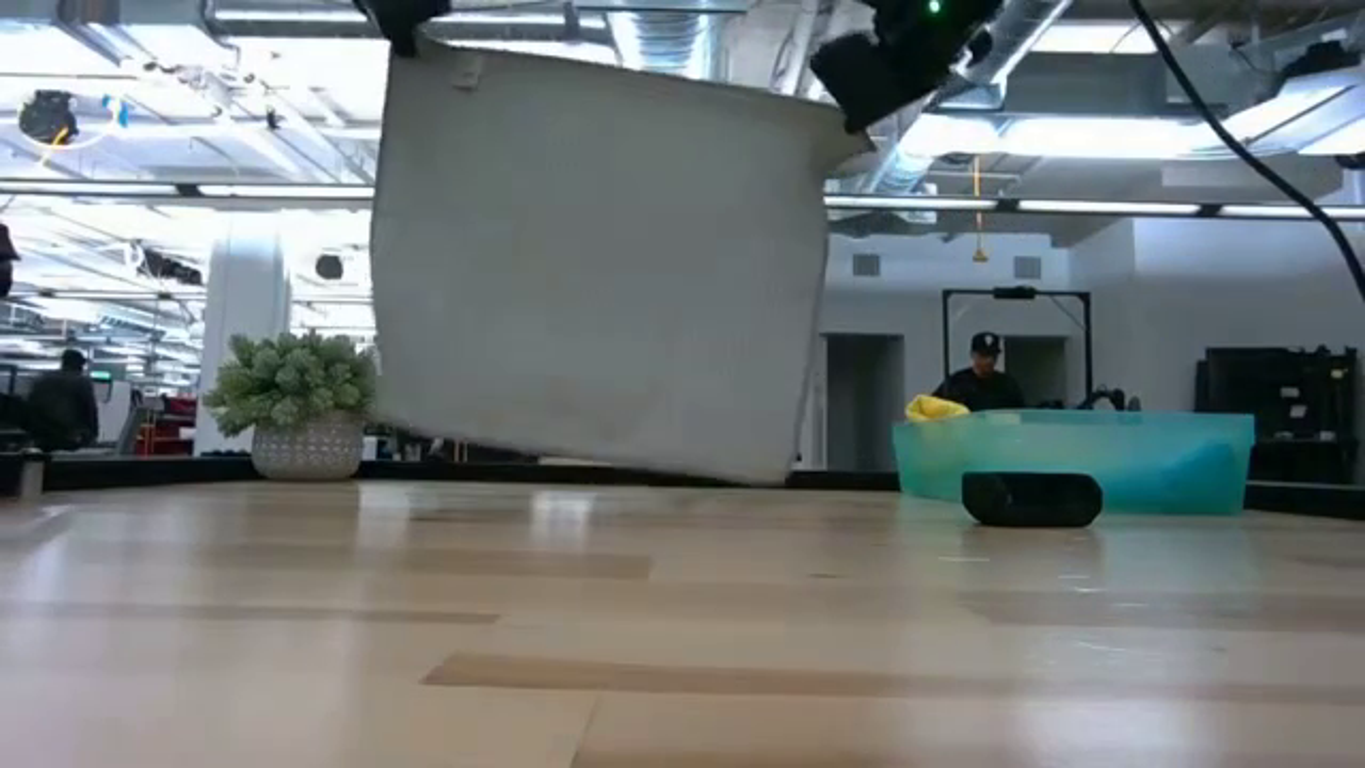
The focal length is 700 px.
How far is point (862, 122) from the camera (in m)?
0.494
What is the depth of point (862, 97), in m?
0.481
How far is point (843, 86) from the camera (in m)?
0.488
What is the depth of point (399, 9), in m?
0.486
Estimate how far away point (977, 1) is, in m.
0.467
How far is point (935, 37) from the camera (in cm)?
49.4
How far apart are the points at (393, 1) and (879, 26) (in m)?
0.346
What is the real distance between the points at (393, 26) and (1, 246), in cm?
27.3
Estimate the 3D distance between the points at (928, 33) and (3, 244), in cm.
60.4
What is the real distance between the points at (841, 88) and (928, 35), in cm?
7.5
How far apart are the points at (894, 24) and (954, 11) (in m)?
0.047
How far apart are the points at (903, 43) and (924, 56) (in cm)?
1.8
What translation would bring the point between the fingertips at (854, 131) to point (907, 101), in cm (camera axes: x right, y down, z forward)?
2.4, 0.3, -7.1
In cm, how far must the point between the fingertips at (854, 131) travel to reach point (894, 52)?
9.9
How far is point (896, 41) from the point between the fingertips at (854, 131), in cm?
10.2
